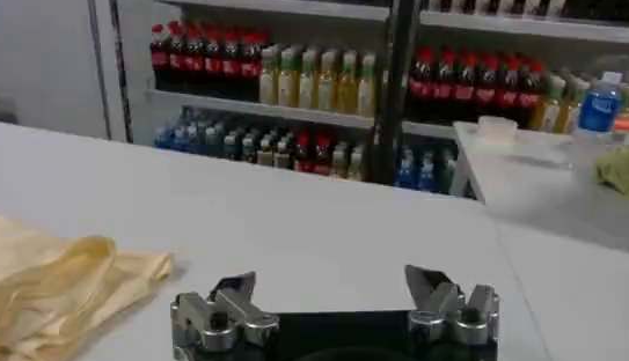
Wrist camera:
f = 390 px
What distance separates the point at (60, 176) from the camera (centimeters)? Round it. The point at (60, 176) sits about 59 centimeters away.
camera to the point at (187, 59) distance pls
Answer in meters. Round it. 1.43 meters.
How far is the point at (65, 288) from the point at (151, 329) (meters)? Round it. It comes to 0.11 meters.
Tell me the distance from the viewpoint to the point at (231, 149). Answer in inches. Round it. Estimated at 60 inches.
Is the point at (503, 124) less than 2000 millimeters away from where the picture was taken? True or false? True.
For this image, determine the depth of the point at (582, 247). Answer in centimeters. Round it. Close to 52 centimeters.
